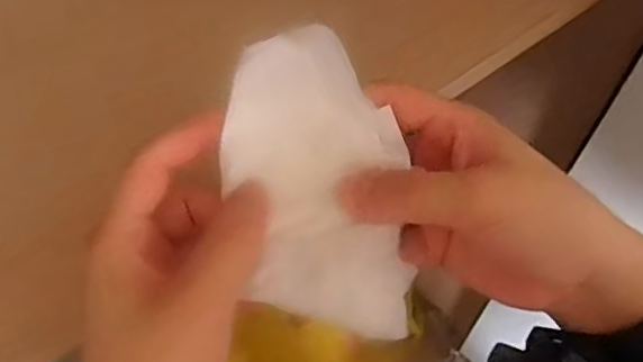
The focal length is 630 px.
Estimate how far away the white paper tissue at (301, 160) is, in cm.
23.6
